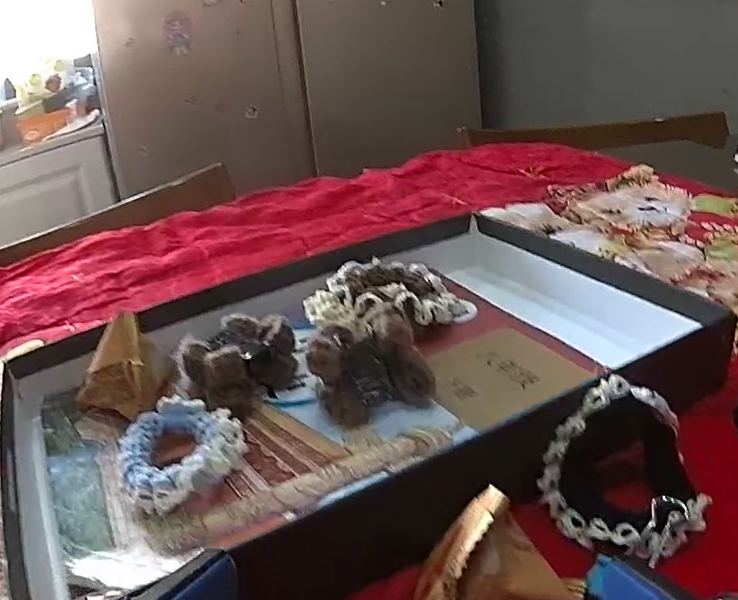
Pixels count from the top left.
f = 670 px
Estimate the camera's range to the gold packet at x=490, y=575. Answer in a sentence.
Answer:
From the lens, the gold packet at x=490, y=575 is about 7.0 inches away.
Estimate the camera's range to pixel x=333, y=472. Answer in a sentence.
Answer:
From the lens, pixel x=333, y=472 is about 10.5 inches away.
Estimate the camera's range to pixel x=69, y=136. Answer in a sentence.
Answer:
From the lens, pixel x=69, y=136 is about 64.1 inches away.
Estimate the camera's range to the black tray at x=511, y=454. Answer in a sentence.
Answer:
From the lens, the black tray at x=511, y=454 is about 9.0 inches away.
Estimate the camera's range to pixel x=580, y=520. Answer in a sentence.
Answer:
From the lens, pixel x=580, y=520 is about 8.6 inches away.
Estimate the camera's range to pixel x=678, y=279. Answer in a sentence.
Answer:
From the lens, pixel x=678, y=279 is about 16.3 inches away.
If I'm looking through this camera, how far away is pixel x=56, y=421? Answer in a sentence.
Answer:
Seen from the camera, pixel x=56, y=421 lies at a depth of 12.9 inches.
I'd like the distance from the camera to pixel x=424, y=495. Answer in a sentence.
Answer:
Along the camera's viewing axis, pixel x=424, y=495 is 8.4 inches out.
